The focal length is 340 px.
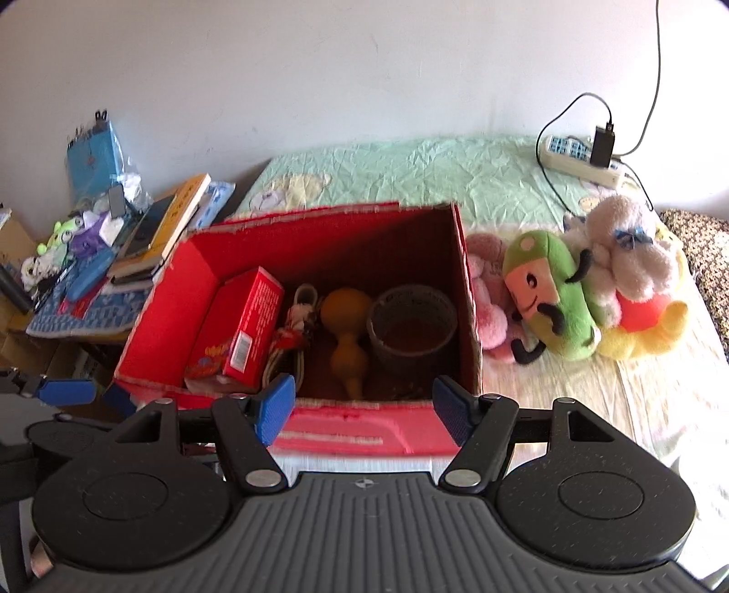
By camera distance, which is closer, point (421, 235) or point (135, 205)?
point (421, 235)

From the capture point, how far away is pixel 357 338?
342 millimetres

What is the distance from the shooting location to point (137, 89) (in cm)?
57.1

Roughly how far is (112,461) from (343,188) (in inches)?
22.70

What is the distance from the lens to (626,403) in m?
0.26

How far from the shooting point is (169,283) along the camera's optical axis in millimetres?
315

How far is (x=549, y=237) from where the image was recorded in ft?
0.93

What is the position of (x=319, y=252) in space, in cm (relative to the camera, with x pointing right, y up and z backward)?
(-5.0, 4.7, -35.8)

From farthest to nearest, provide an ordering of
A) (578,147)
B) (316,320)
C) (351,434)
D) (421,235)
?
(578,147), (316,320), (421,235), (351,434)

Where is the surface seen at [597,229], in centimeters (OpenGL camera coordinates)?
(22.5, 6.4, -27.2)

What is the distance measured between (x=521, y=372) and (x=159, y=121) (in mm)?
909

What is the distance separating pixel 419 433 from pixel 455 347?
0.10 meters

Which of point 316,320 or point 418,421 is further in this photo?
point 316,320

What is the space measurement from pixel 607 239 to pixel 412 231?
7.72 inches

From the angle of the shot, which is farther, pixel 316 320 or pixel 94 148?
pixel 94 148

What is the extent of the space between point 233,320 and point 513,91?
0.65 meters

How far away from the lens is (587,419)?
7.2cm

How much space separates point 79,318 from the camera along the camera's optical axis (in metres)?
0.52

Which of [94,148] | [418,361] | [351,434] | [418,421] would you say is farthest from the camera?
[94,148]

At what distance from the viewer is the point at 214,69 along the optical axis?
55.7 centimetres

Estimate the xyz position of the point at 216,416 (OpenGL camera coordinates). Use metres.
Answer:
(-0.040, -0.032, -0.080)

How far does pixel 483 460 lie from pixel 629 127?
2.783ft

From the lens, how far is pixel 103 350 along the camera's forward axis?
89.4cm
